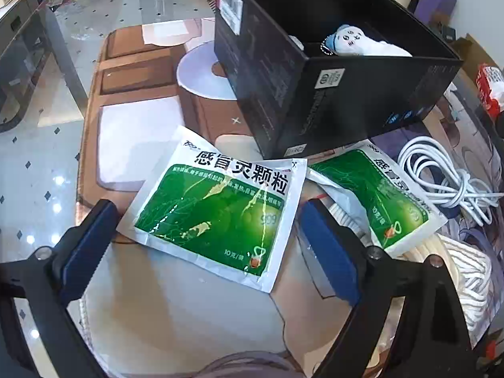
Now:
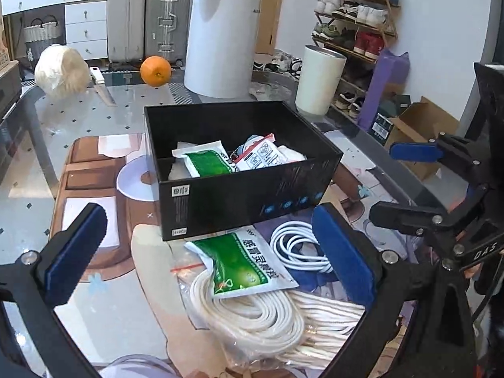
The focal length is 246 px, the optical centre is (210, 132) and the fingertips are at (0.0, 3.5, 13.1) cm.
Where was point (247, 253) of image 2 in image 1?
[388, 178]
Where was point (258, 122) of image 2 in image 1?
[348, 11]
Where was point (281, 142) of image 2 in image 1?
[379, 37]
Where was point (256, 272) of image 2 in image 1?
[415, 206]
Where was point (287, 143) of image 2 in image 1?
[386, 38]
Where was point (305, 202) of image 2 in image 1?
[418, 114]
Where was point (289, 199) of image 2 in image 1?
[412, 108]
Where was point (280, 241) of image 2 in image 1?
[407, 163]
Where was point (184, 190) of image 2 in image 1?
[335, 78]
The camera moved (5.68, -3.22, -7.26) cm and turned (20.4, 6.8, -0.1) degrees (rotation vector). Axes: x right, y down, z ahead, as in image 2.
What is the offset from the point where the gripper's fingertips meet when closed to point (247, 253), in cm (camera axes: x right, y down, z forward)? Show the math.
Same point in image 1: (388, 178)
Lens distortion: too large to triangulate
Depth by eye ≈ 17.8 cm
Right of the camera ≈ 3.0 cm
Down from the camera ≈ 9.6 cm
Offset = (right, down, depth) − fingertips = (3.0, 9.6, 17.8) − (0.0, 3.5, 13.1) = (3.0, 6.1, 4.7) cm
If I closed now, would that point be between the fingertips? no
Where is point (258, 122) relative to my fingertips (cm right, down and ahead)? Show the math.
Same point in image 1: (348, 11)
Lens distortion: too large to triangulate
Depth by eye ≈ 31.1 cm
Right of the camera = (x − centre x) × depth / focal length = (258 − 210) × 31.1 / 246 = 6.1 cm
Down from the camera = (y − centre y) × depth / focal length = (122 − 132) × 31.1 / 246 = -1.3 cm
Offset = (right, down, depth) − fingertips = (6.1, -1.3, 31.1) − (0.0, 3.5, 13.1) = (6.1, -4.8, 18.0) cm
If I closed now, would that point be between the fingertips? no
